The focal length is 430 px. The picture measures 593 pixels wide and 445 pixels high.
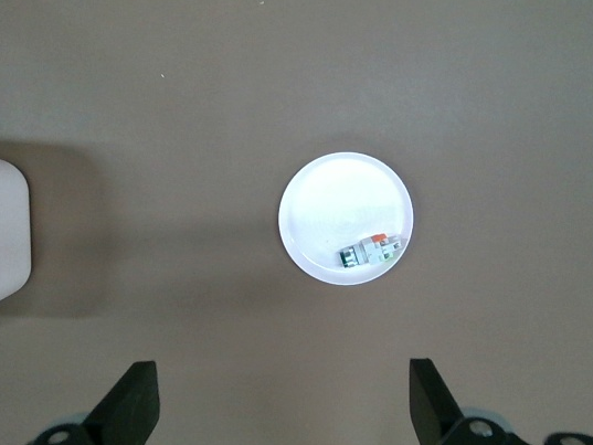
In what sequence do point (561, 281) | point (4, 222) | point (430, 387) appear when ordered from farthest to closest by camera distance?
point (561, 281), point (4, 222), point (430, 387)

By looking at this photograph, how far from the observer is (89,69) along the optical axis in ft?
1.949

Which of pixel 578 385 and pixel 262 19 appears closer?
pixel 262 19

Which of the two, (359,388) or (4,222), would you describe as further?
(359,388)

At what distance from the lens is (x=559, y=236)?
58.7 centimetres

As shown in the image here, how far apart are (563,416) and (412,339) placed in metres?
0.259

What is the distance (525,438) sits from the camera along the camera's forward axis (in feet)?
2.080

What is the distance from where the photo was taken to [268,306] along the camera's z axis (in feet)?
2.062

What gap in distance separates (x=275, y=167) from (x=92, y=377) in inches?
16.73

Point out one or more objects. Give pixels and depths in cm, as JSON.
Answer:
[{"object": "white plate", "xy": [345, 220], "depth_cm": 60.2}]

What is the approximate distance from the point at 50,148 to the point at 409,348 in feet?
1.941

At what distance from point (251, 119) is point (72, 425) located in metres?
0.517

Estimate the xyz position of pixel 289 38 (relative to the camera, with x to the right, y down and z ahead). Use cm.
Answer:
(-0.9, -25.0, 57.1)

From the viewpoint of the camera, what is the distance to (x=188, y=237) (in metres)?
0.621

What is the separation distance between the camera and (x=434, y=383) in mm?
128

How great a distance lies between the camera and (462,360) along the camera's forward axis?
2.041 feet

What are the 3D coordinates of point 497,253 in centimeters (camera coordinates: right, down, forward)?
(28.5, 4.4, 59.6)

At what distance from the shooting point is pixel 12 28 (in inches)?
23.33
